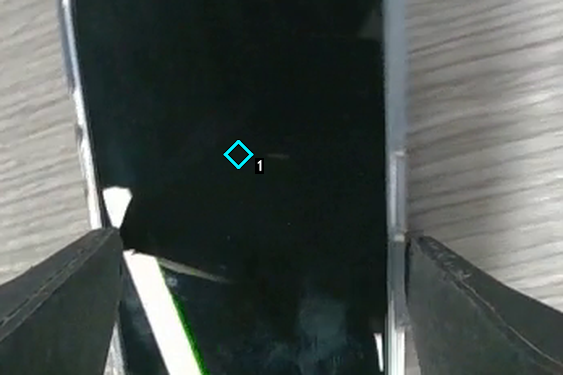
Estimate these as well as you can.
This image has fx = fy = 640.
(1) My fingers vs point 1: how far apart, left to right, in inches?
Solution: 0.2 in to the left
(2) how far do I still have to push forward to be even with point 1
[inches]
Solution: Roughly 0.5 in
